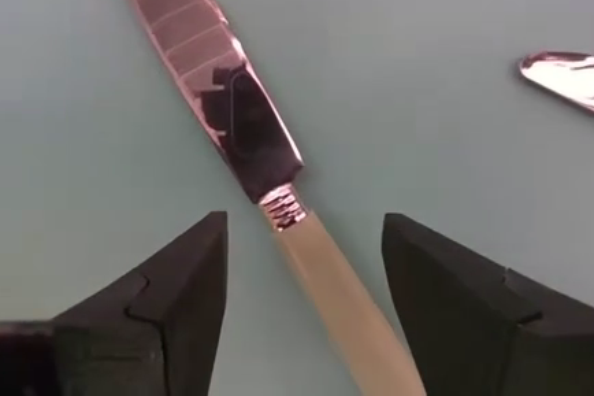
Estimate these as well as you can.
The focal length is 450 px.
Input: right shift needed to reach the knife located at (x=197, y=45)? Answer yes or no.
Output: no
Input: Along the gripper's pointing direction, how far is the fingertip plane from the knife located at (x=197, y=45), in cm?
Output: 1.4 cm forward.
